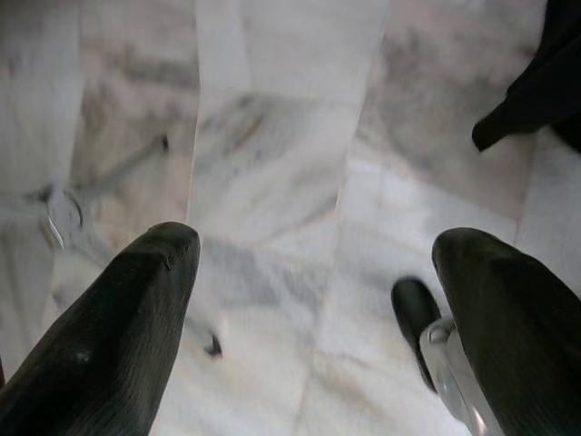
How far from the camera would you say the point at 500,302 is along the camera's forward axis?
0.07 metres

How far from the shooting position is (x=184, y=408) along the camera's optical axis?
68.1 centimetres

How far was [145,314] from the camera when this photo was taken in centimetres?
6.4

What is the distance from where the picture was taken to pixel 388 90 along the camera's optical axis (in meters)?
0.67

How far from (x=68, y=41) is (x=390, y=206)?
85.2 centimetres

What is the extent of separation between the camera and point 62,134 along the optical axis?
0.85m

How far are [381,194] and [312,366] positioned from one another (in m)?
0.32

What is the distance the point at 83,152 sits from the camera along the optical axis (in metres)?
0.83

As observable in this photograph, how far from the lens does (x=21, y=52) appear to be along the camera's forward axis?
35.43 inches

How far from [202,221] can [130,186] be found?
0.20m

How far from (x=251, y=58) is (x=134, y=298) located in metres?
0.78

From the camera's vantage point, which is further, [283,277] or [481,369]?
[283,277]

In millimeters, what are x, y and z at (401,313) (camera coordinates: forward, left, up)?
(592, -176, -155)

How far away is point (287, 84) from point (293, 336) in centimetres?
47.9

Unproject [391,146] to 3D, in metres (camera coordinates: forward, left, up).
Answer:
(0.655, -0.176, 0.128)

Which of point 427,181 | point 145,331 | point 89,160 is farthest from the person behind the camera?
point 89,160

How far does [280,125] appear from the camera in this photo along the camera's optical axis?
0.71 m

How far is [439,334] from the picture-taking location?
0.32 metres

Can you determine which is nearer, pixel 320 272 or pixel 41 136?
pixel 320 272

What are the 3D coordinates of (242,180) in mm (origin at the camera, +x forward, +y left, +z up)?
(713, 98, 73)

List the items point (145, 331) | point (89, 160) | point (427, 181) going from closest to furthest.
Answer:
point (145, 331) < point (427, 181) < point (89, 160)

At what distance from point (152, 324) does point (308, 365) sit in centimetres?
61.7

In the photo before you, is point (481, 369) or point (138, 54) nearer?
point (481, 369)
